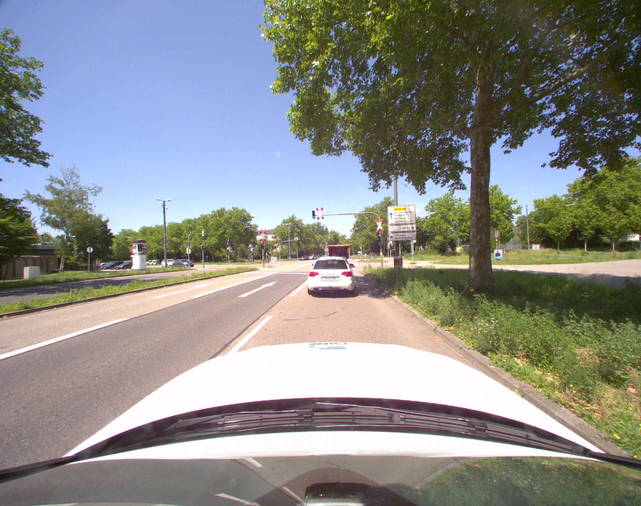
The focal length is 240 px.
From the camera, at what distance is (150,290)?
36.7 feet

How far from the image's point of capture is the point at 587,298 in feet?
17.9

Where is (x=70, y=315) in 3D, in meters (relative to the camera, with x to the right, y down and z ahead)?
(-6.82, 1.69, 6.42)

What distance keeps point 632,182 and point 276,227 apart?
76.5m

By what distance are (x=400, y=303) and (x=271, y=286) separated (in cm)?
659

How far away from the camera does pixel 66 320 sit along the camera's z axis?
5918 millimetres

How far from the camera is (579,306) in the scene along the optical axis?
5.42 metres

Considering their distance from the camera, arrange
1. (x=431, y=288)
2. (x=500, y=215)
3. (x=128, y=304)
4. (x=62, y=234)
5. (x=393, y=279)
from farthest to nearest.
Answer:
(x=500, y=215)
(x=62, y=234)
(x=393, y=279)
(x=128, y=304)
(x=431, y=288)

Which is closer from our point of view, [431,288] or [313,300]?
[431,288]

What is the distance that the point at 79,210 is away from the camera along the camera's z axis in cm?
2950

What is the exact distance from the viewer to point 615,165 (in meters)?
8.15

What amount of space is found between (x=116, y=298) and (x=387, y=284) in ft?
34.1

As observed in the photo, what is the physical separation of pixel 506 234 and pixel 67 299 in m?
48.6

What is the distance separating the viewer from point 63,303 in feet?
25.3

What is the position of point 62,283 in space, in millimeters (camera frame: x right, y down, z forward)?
(-16631, 1984, 15189)

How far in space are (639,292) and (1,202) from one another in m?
25.4

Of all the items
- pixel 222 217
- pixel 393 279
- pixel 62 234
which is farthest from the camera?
pixel 222 217

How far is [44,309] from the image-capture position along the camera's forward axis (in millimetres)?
7205

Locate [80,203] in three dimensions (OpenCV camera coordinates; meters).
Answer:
(-31.98, -6.19, 31.41)

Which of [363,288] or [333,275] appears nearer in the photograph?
[333,275]

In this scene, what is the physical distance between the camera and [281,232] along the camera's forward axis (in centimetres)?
7284

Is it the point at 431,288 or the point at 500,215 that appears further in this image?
the point at 500,215

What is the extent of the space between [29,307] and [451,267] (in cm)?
2158
